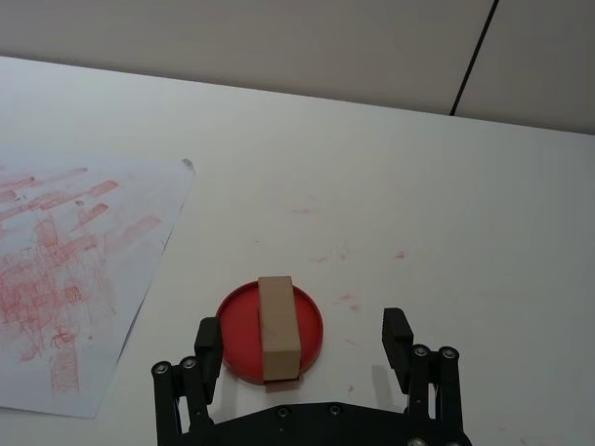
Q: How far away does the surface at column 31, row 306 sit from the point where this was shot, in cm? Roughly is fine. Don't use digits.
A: Twenty-four centimetres
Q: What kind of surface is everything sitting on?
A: A white tabletop with some reddish marks
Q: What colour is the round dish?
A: Red
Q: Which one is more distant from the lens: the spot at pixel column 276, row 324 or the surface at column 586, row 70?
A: The surface at column 586, row 70
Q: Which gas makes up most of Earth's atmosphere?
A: Nitrogen
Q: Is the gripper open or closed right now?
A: Open
